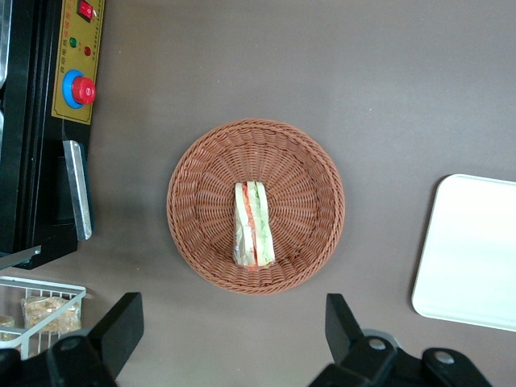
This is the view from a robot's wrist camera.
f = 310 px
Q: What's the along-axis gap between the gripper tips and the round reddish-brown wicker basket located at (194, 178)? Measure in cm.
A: 39.3 cm.
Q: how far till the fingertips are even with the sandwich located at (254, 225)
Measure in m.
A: 0.315 m.
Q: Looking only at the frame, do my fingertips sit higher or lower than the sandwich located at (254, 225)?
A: Lower.
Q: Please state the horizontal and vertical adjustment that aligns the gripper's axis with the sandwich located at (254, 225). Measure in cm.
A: 0.5 cm to the right; 4.3 cm down.
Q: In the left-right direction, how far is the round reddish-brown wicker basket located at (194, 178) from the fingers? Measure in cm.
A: 10.0 cm to the left.
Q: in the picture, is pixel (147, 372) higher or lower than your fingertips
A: Lower.
